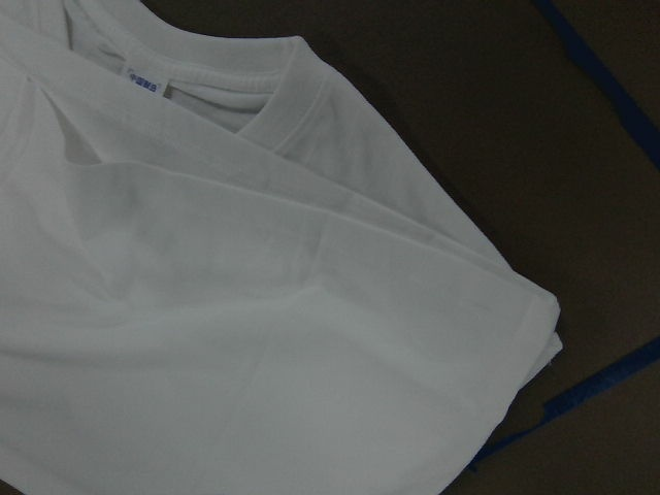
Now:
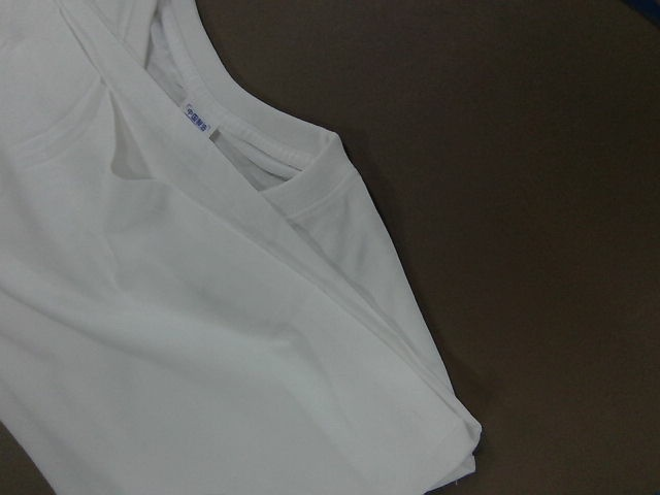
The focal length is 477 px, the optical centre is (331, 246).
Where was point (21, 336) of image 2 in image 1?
out of view
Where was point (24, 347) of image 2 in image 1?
out of view
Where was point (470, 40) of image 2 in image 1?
out of view
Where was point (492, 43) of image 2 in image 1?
out of view
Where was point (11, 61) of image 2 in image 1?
out of view
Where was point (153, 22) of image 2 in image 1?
out of view
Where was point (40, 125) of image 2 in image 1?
out of view
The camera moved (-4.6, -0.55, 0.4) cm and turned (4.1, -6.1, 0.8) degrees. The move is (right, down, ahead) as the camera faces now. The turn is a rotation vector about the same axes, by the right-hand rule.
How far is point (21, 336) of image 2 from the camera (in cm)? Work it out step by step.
Match in image 1: out of view, so can't triangulate
Estimated depth ≈ 39.5 cm
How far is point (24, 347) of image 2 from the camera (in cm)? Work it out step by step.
Match in image 1: out of view, so can't triangulate
Estimated depth ≈ 39.5 cm
